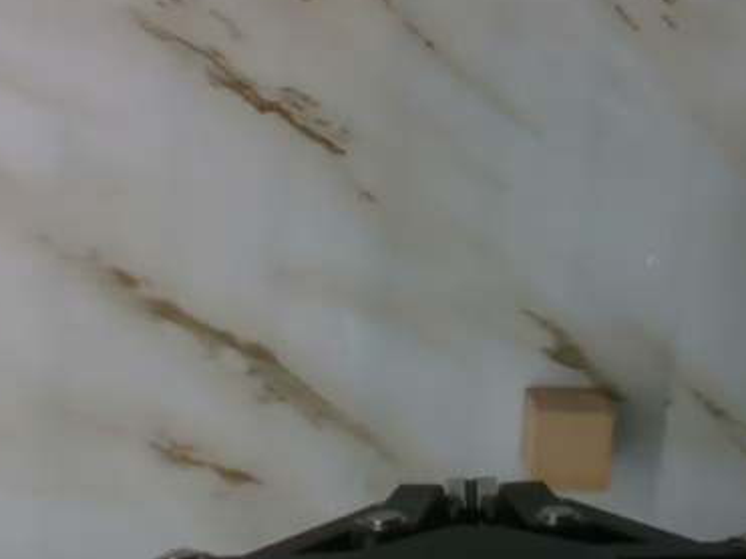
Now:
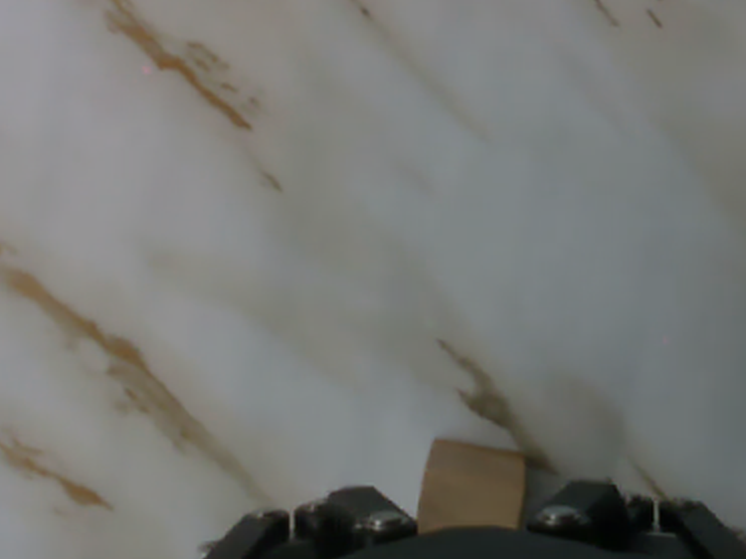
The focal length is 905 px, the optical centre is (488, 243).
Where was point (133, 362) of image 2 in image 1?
[268, 361]
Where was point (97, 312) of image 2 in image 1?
[231, 324]
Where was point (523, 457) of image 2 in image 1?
[600, 391]
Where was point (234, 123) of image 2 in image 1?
[329, 151]
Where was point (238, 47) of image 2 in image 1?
[323, 86]
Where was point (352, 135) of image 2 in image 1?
[430, 149]
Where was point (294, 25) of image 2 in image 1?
[369, 62]
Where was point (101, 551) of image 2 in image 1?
[261, 521]
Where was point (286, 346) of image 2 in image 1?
[396, 331]
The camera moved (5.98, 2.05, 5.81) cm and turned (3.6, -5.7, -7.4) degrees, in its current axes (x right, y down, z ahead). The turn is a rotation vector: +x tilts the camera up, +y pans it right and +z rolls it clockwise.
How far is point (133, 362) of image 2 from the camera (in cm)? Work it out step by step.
Match in image 1: (268, 361)
Lens distortion: small
Corrected for the turn = (268, 361) rotated by (-3.6, 5.7, 7.4) degrees = (343, 393)
Shift in x = 343 − 133 = 210 px
Pixels from centre = 343 − 488 = -145 px
Depth = (focal length × move right − pixels from centre × move ahead) ÷ shift = (905 × 5.98 − (-145) × 5.81) ÷ 210 = (5411.9 − (-842.45)) ÷ 210 = 6254.35 ÷ 210 = 29.8 cm
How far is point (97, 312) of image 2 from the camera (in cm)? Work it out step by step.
Match in image 1: (231, 324)
Lens distortion: small
Corrected for the turn = (231, 324) rotated by (-3.6, 5.7, 7.4) degrees = (313, 351)
Shift in x = 313 − 97 = 216 px
Pixels from centre = 313 − 488 = -175 px
Depth = (focal length × move right − pixels from centre × move ahead) ÷ shift = (905 × 5.98 − (-175) × 5.81) ÷ 216 = (5411.9 − (-1016.75)) ÷ 216 = 6428.65 ÷ 216 = 29.8 cm
